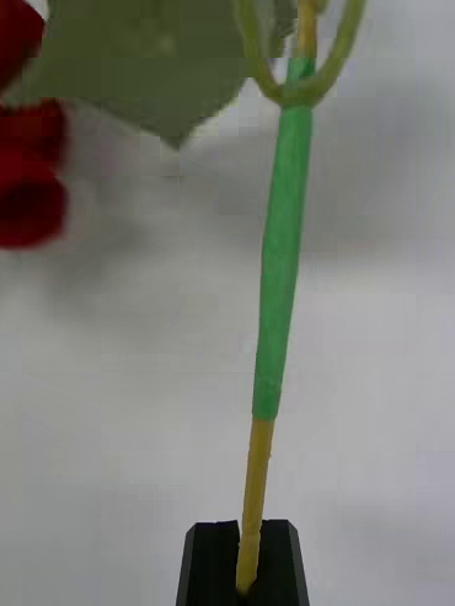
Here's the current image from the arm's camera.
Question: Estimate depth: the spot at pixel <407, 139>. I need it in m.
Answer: 0.159 metres

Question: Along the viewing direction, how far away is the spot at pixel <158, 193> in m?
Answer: 0.174 metres

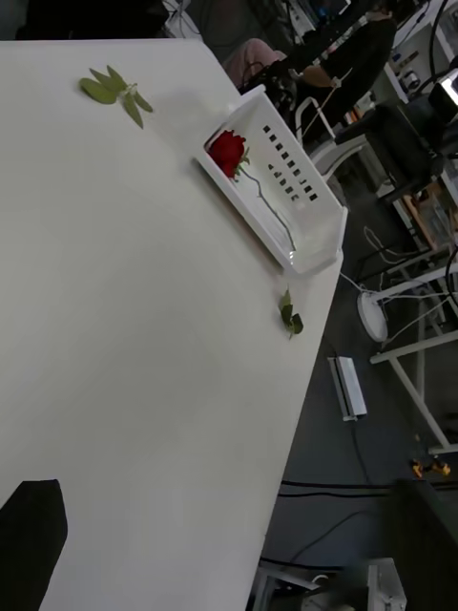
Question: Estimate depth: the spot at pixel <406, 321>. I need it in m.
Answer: 3.686 metres

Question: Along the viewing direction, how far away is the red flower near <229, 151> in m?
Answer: 0.732 metres

